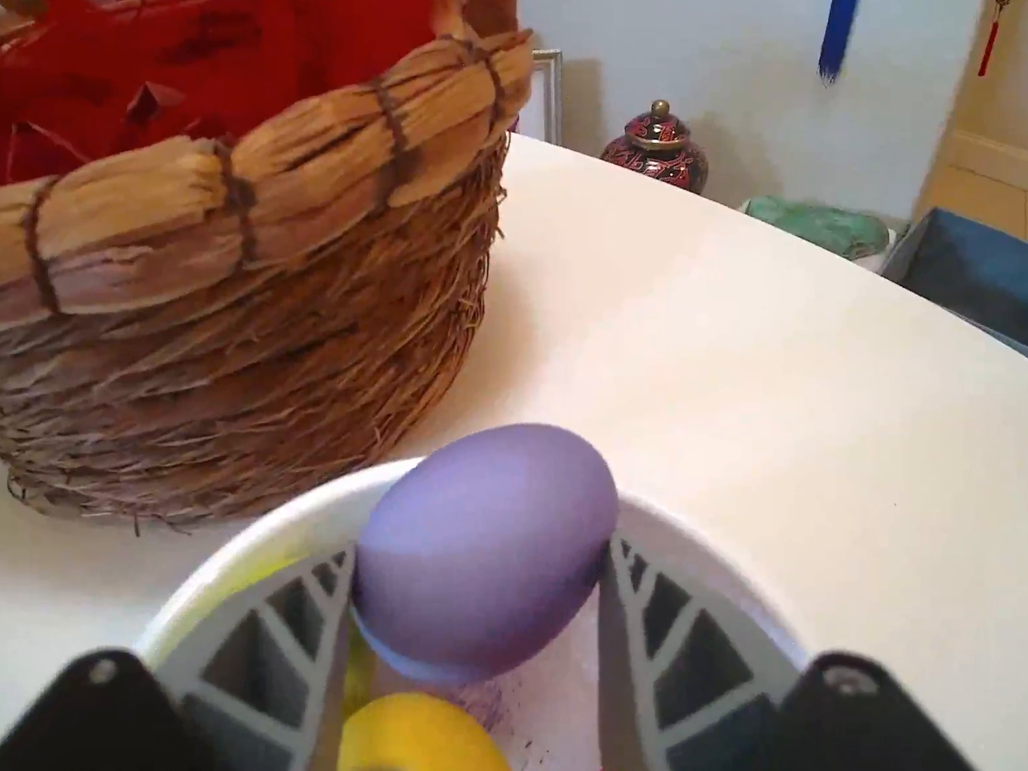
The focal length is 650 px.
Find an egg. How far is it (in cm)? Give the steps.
Position in the image: (482, 546)
Edge pixels: (373, 648), (598, 452)
Size in pixels = √((598 − 373)² + (648 − 452)²) = 298 px
Actual size ≈ 5.3 cm
Distance from the camera = focal length × actual size / size in pixels = 650 × 5.3 / 298 = 11.6 cm
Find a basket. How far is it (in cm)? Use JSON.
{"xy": [181, 331], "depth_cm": 14.3}
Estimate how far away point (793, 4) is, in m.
1.117
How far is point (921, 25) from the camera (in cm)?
101.2
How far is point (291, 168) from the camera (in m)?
0.130
